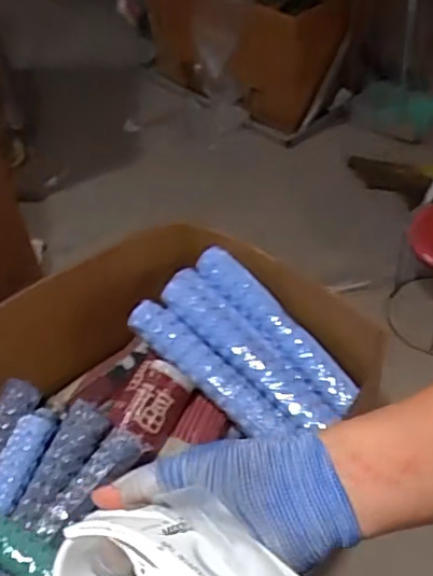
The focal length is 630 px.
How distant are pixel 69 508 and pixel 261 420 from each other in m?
0.329

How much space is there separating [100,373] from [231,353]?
0.888ft

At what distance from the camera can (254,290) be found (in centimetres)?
118.6

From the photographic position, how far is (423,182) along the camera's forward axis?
220.2cm

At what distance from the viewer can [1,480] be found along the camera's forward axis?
100.9 cm

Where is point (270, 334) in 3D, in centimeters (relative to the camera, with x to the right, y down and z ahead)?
(10.3, 8.9, 116.9)

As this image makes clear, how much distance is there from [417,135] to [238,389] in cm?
169.6

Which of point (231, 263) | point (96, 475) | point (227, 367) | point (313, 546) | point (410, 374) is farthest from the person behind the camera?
point (410, 374)

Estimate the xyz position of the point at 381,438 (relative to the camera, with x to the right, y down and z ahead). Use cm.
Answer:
(9.1, 8.3, 33.1)

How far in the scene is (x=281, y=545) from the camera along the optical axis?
307 mm

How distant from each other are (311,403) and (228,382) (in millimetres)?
153

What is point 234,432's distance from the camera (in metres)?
1.132

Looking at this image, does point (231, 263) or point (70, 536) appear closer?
point (70, 536)

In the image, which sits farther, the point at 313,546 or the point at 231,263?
the point at 231,263

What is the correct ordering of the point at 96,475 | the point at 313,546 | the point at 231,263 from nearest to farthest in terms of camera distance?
the point at 313,546, the point at 96,475, the point at 231,263

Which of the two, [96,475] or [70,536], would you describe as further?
[96,475]

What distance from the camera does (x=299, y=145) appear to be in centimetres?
230.5

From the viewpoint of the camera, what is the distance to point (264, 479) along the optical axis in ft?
1.032

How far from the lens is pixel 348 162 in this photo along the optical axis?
2.347 metres

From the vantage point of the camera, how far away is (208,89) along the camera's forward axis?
2.606 metres

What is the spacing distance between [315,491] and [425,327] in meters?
1.539

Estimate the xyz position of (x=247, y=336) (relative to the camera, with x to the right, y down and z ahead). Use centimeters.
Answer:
(5.8, 9.1, 114.4)

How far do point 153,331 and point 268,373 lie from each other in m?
0.212
